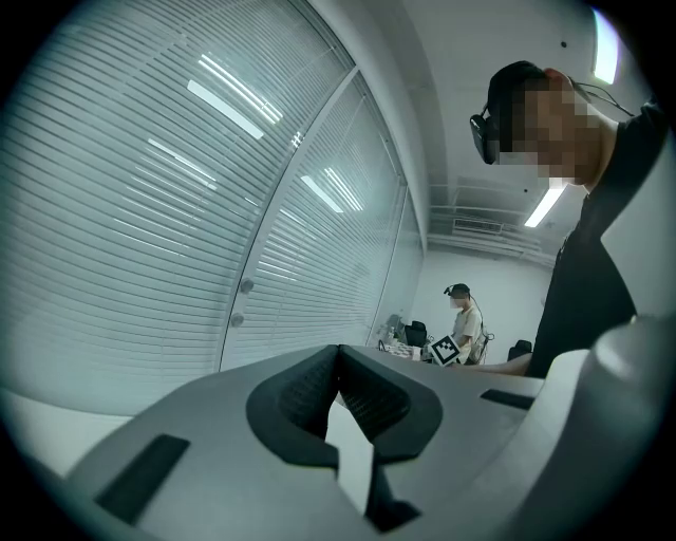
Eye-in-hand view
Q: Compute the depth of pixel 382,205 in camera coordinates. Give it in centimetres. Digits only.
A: 115.4
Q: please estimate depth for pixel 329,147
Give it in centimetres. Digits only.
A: 59.2
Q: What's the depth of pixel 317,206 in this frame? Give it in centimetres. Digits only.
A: 61.5
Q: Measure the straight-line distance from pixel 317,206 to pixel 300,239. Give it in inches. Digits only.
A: 6.2
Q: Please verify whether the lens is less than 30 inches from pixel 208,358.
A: Yes.
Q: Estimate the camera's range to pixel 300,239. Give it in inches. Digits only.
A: 22.7
